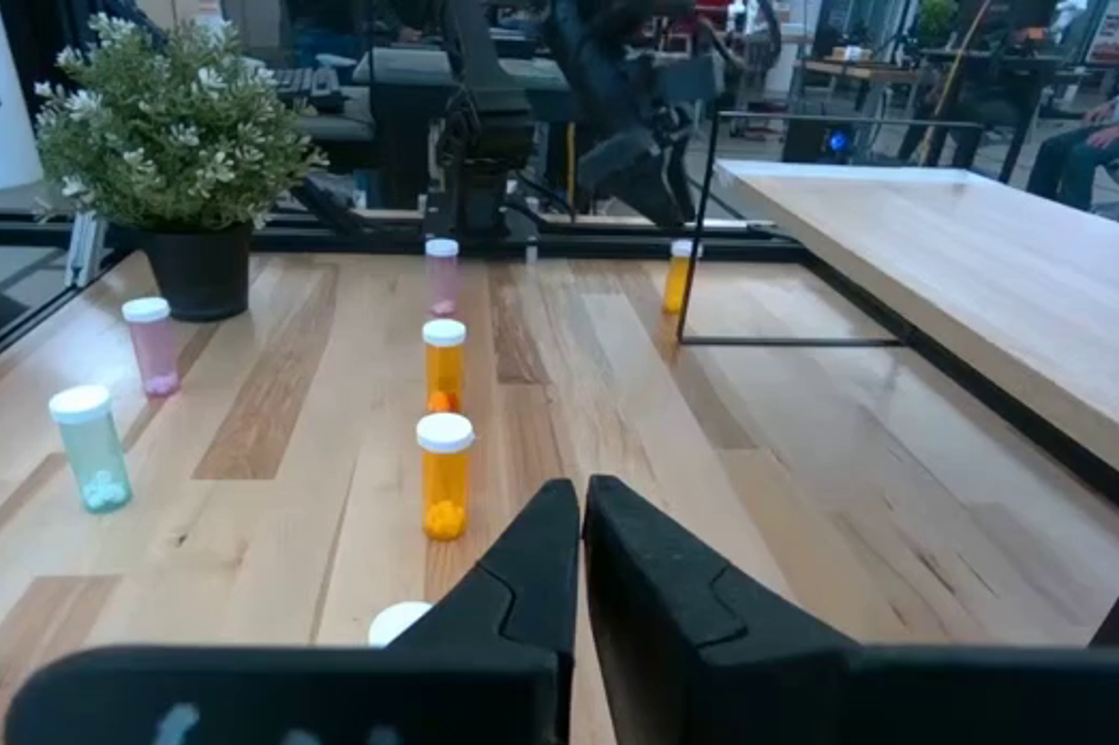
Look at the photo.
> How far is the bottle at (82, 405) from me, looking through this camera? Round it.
Maybe 0.33m.
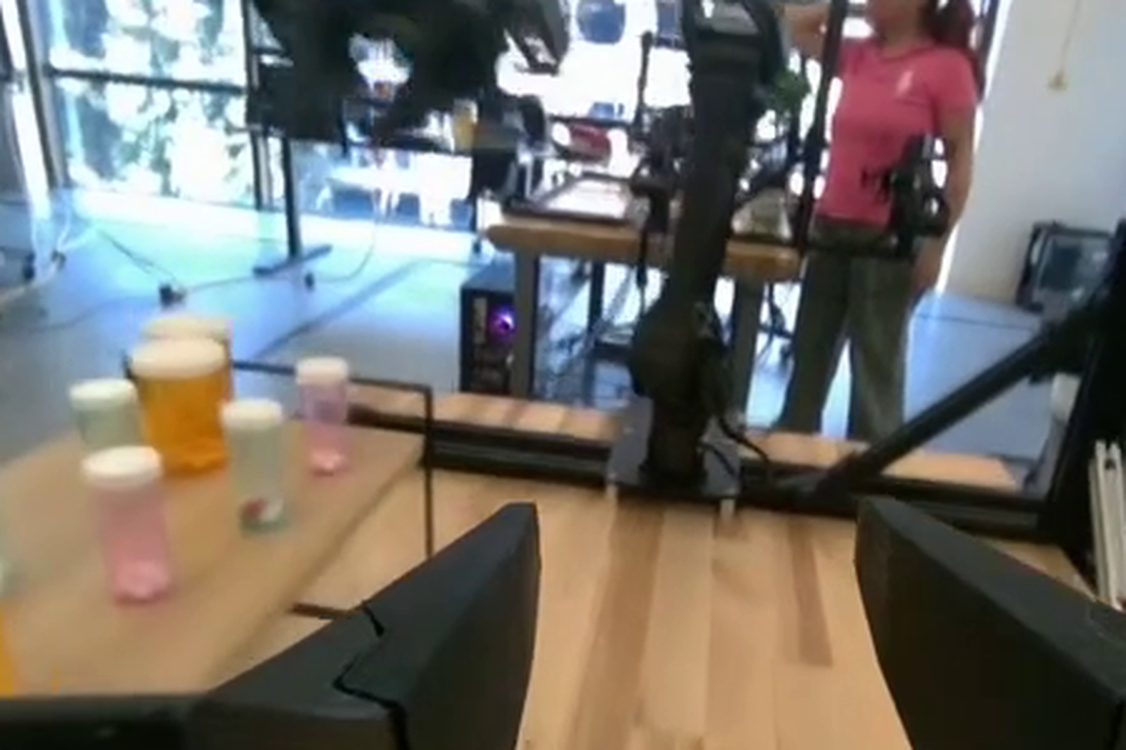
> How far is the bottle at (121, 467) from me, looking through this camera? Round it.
Maybe 0.32m.
